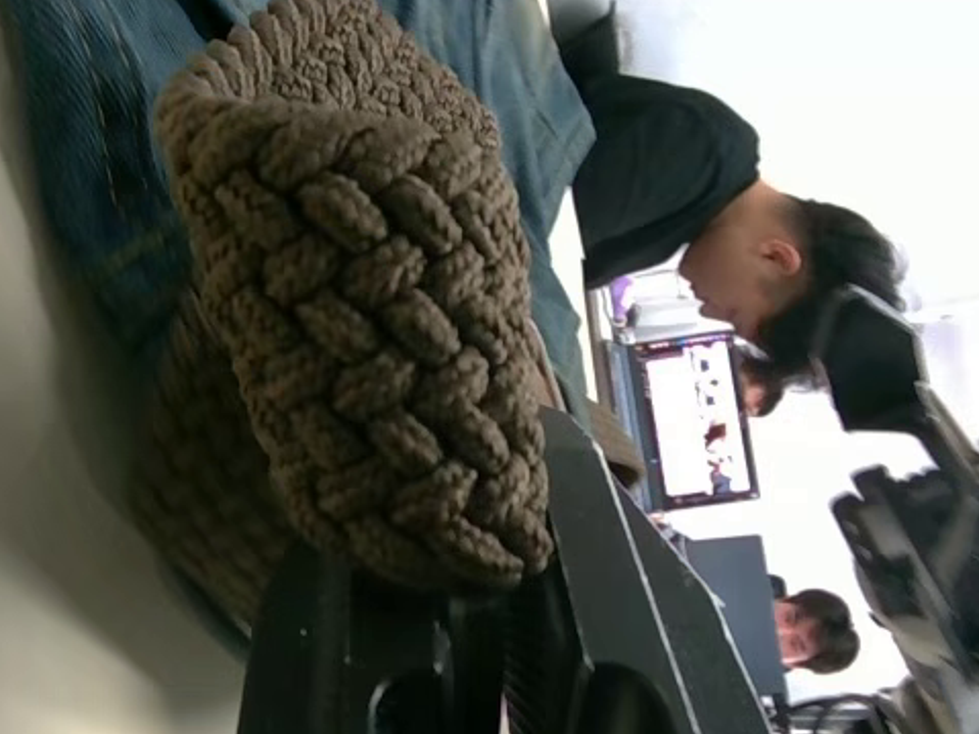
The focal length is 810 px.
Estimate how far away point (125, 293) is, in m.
0.114
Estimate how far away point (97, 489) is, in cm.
10.7
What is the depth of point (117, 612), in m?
0.107
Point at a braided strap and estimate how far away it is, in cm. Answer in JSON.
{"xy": [344, 195], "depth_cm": 5.7}
